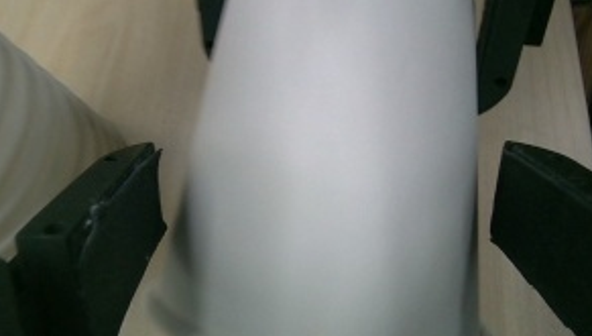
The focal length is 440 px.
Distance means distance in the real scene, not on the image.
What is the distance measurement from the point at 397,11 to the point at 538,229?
0.051 m

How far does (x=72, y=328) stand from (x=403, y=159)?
6.2cm

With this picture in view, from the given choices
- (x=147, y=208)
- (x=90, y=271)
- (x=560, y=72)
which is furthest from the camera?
(x=560, y=72)

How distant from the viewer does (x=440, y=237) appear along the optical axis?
97 millimetres

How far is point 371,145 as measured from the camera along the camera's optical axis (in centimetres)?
8.1

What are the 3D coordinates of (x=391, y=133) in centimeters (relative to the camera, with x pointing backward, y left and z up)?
(-8.2, -1.8, 0.7)

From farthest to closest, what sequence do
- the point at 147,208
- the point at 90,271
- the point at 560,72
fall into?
the point at 560,72, the point at 147,208, the point at 90,271

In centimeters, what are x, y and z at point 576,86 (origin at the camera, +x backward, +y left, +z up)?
(-19.7, -12.5, 3.7)

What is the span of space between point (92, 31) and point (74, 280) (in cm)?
21.1

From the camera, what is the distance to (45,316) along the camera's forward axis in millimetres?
66

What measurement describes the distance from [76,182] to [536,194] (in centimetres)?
8.3

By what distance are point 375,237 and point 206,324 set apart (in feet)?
0.122

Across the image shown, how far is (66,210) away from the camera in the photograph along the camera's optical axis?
0.226 feet

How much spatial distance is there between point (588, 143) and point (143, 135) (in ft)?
0.651

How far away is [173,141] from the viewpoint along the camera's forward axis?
0.685 feet

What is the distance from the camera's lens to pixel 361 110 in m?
0.081

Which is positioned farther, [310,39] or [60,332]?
[310,39]

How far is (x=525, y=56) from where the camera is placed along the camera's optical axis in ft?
0.676

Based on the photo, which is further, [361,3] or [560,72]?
[560,72]

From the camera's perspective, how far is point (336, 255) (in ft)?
0.291

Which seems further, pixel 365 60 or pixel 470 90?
pixel 470 90

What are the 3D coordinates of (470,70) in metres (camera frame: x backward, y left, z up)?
(-0.104, -0.041, 0.023)

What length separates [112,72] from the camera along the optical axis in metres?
0.226
